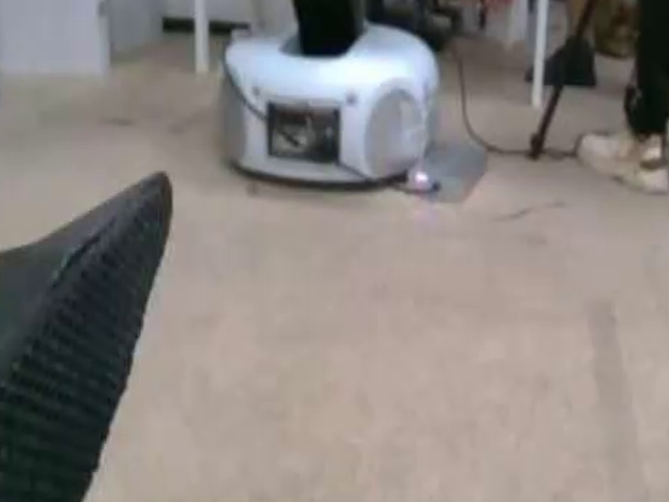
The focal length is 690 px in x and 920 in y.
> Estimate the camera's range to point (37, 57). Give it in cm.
223.0 centimetres.
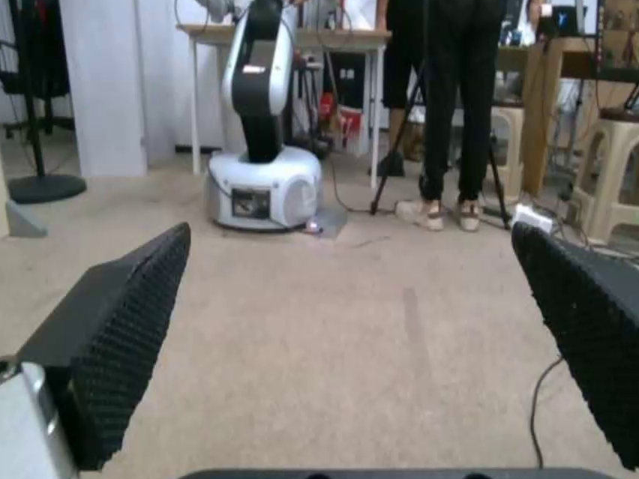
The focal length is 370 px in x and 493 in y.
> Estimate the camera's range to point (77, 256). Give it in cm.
128.0 centimetres.
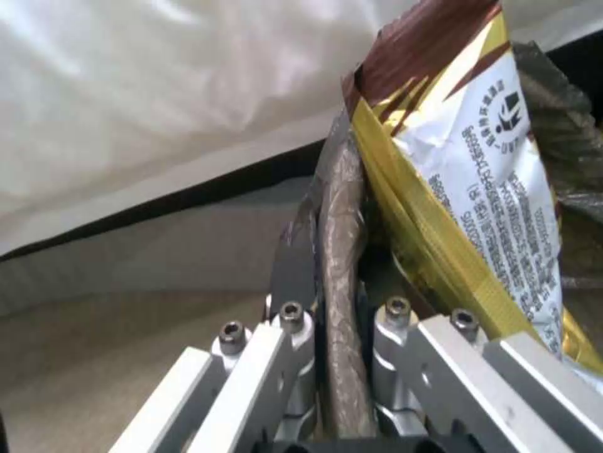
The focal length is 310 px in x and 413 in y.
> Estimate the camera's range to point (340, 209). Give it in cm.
12.6 centimetres.
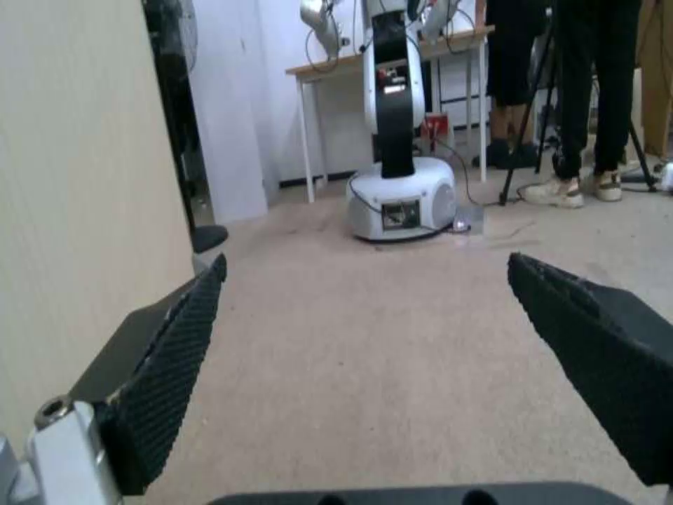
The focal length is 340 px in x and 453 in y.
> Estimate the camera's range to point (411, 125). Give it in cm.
141.7 centimetres.
